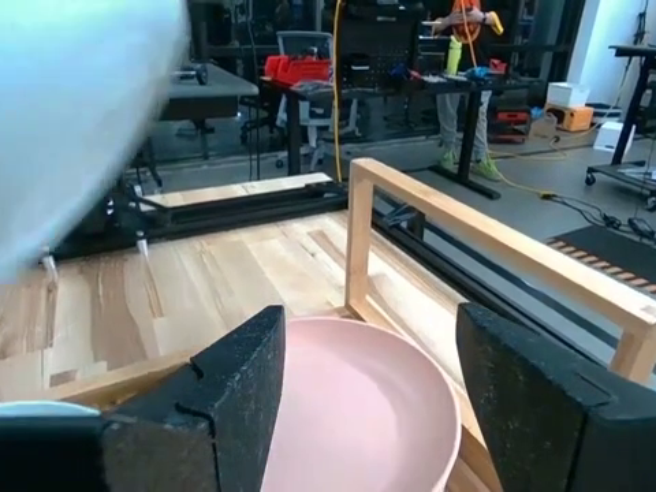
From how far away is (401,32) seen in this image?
2337 millimetres

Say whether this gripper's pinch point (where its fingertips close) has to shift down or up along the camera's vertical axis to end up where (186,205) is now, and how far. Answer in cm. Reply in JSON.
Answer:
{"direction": "up", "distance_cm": 8.0}

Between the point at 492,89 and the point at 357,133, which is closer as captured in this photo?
the point at 492,89

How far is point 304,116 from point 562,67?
305.3 centimetres

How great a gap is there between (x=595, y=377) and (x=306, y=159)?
332.8 centimetres

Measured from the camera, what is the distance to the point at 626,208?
3121 millimetres

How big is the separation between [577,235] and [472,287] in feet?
8.482

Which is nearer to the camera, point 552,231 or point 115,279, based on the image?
point 115,279

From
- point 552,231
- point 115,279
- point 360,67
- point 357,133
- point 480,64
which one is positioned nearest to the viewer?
point 115,279

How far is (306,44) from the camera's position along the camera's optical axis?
2.827 meters

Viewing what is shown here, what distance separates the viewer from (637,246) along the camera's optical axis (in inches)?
102.45

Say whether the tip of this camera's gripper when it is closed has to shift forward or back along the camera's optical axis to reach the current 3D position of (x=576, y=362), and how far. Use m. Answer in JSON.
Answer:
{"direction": "back", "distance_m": 0.035}

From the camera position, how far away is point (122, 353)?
0.405 m

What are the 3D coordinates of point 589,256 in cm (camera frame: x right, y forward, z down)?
(146.7, 247.7, 5.8)

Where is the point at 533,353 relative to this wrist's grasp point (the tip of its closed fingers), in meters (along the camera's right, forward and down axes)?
(0.024, -0.032, 0.000)

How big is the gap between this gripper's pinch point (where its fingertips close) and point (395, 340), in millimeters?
252

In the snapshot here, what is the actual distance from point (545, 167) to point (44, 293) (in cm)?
420.5

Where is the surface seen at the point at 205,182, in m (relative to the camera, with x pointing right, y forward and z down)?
(-0.869, 3.194, -0.452)

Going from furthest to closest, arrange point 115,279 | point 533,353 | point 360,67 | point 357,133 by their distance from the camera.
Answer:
point 357,133, point 360,67, point 115,279, point 533,353

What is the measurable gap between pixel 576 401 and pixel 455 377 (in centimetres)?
34.3

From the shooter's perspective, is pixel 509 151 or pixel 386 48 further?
pixel 509 151

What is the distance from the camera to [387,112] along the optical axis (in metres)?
4.047

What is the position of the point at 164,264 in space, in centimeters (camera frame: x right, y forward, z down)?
(-20.0, 54.9, 2.3)

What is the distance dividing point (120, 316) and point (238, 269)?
5.58 inches

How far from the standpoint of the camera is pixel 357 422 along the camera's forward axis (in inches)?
12.12

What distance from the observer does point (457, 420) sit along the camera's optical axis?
10.73 inches

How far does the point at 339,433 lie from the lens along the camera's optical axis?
301 mm
